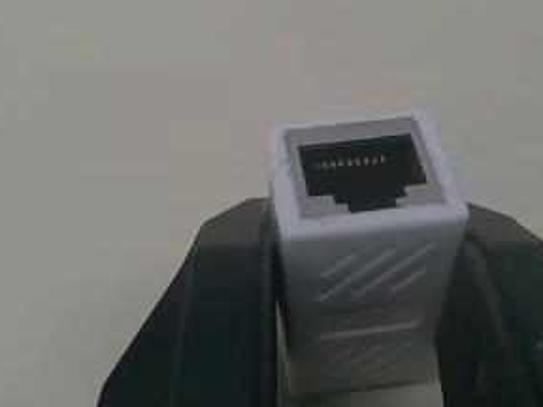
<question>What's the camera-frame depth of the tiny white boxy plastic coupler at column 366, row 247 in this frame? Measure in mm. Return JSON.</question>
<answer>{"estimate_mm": 81}</answer>
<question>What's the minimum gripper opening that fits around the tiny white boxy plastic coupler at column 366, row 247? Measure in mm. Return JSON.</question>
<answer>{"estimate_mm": 19}</answer>
